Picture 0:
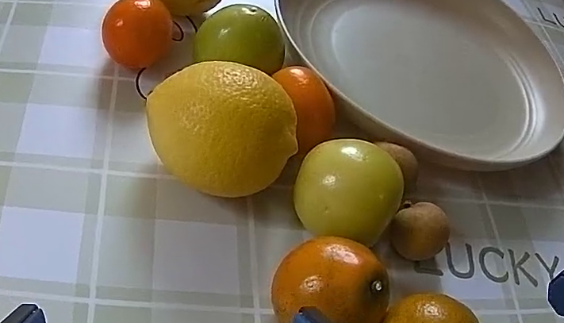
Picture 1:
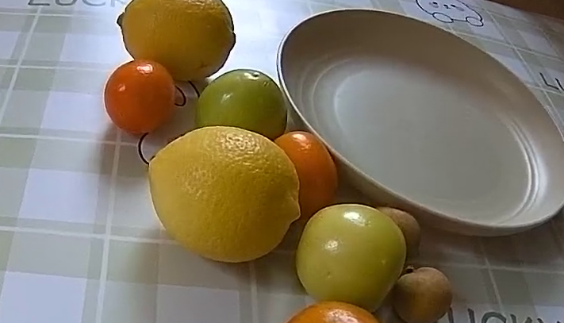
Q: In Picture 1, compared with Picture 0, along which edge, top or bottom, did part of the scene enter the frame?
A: top
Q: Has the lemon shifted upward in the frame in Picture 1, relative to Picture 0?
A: no
